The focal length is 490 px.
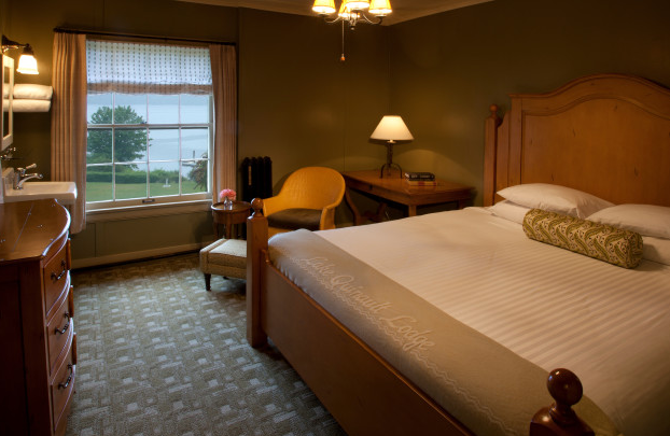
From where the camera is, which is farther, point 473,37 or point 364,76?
point 364,76

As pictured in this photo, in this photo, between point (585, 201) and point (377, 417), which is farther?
point (585, 201)

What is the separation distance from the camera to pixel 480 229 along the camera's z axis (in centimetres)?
322

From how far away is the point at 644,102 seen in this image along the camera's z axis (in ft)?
9.91

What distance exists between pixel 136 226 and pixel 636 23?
165 inches

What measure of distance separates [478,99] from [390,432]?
3.29m

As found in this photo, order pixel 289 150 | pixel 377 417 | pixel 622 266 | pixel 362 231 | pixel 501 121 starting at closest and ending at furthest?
pixel 377 417
pixel 622 266
pixel 362 231
pixel 501 121
pixel 289 150

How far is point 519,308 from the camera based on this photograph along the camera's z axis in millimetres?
1976

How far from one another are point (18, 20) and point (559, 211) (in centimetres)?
417

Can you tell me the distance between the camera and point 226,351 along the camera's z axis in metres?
2.94

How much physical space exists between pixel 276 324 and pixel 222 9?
3138 millimetres

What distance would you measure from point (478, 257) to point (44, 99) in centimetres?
337

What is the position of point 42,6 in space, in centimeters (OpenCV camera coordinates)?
(-229, -166, 378)

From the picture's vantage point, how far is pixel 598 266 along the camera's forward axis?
8.25 ft

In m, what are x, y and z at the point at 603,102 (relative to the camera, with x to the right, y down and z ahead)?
(1.78, -0.77, 3.24)

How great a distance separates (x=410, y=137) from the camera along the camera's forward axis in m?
4.73

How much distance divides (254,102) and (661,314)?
12.4 feet

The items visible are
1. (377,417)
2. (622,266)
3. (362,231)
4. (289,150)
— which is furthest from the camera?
(289,150)

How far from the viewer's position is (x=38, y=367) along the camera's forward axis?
1.84m

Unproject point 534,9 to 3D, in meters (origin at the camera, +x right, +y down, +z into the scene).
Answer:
(1.53, -1.61, 3.72)

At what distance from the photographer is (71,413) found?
236 centimetres

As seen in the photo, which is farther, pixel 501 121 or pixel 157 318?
pixel 501 121

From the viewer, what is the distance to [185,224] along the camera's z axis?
4.71 m
